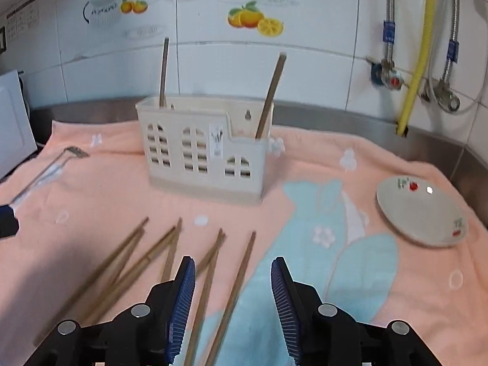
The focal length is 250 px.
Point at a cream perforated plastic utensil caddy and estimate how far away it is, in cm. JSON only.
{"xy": [203, 150], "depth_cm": 33.9}
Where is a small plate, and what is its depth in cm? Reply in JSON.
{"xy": [419, 209], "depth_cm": 35.5}
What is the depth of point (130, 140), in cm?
49.2
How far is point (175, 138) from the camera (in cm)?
33.9
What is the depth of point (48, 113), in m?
0.528
